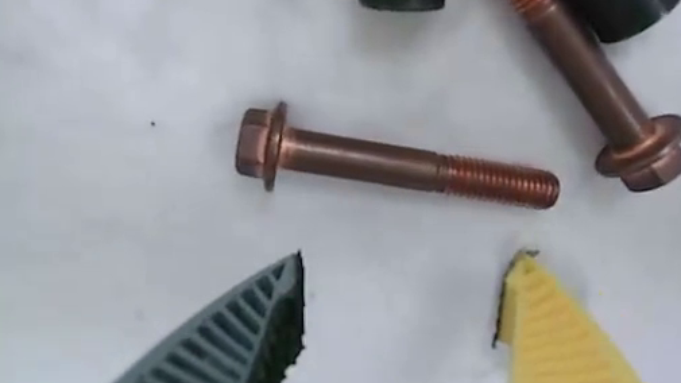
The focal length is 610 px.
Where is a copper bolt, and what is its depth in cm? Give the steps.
Pixel: (394, 162)
Endpoints: (238, 143), (500, 162)
Span in pixels = √((500 − 238)² + (162 − 143)²) = 263 px
Physical span ≈ 6.0 cm
Distance from the camera = focal length × physical span / span in pixels = 610 × 6.0 / 263 = 13.9 cm
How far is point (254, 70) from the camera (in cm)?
14.1
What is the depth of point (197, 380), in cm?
9.2
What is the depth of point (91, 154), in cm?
14.9
